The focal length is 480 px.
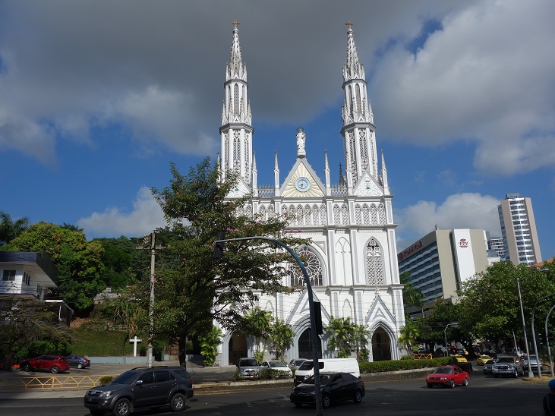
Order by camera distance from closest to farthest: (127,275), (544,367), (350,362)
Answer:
(350,362) → (544,367) → (127,275)

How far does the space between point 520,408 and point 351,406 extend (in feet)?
18.4

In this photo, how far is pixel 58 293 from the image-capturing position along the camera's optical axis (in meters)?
49.9

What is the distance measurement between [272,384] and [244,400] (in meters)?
5.89

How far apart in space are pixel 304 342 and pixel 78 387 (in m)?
26.2

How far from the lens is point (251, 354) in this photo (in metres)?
42.9

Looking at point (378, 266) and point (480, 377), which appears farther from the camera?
point (378, 266)

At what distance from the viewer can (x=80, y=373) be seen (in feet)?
110

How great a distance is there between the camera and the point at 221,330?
4251 centimetres

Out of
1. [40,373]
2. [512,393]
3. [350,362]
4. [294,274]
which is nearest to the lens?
[512,393]

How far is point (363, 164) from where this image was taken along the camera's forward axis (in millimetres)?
50688

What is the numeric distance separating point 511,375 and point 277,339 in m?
18.5

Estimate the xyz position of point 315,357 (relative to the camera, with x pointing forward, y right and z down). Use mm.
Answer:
(12694, 1010, 3976)

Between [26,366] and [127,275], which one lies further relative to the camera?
[127,275]

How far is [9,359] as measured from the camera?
109 ft

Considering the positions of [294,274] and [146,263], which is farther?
[146,263]

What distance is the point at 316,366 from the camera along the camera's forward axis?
12499 mm

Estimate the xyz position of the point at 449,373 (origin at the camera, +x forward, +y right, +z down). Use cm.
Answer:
(2551, 916, 882)

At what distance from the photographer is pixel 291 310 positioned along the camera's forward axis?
4495 centimetres

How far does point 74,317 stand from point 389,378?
36446 mm

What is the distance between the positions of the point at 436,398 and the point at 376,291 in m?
26.5

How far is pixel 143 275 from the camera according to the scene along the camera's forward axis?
28552 millimetres

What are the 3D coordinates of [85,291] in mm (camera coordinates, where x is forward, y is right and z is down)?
(50673, -20690, 9036)
